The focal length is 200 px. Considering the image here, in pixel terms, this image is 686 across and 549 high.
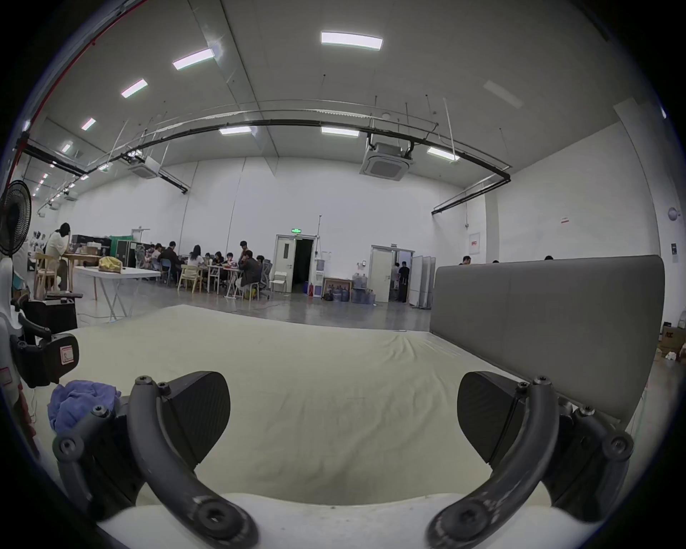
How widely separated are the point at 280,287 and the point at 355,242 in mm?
3150

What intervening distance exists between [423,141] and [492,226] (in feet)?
17.46

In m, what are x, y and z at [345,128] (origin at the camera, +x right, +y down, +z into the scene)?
(0.056, -2.947, 3.415)

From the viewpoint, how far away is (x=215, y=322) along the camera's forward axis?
105.6cm

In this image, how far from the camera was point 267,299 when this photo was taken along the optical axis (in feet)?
17.41

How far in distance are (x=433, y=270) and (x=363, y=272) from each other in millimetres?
2480

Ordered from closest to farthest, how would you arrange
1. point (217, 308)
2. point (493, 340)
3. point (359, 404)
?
point (359, 404) < point (493, 340) < point (217, 308)

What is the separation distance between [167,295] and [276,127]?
19.005ft

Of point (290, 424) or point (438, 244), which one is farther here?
point (438, 244)

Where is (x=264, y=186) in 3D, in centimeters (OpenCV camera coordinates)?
(-302.4, -342.2, 700.0)

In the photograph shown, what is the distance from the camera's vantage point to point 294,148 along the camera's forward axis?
21.243ft

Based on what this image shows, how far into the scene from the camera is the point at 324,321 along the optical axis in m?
3.75

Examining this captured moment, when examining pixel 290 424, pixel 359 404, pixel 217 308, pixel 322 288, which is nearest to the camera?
pixel 290 424

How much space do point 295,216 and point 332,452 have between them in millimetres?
7469

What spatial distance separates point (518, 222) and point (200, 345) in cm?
873.3

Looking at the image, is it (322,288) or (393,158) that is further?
(322,288)

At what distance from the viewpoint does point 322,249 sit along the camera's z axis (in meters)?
7.22

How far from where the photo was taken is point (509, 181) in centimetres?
368.1

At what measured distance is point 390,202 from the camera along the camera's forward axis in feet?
24.43

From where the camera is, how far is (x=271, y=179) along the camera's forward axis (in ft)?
23.03

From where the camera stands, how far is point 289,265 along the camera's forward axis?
7192mm

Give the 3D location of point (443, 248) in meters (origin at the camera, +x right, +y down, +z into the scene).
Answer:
(4.099, -1.053, 7.620)

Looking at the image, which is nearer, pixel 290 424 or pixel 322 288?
pixel 290 424
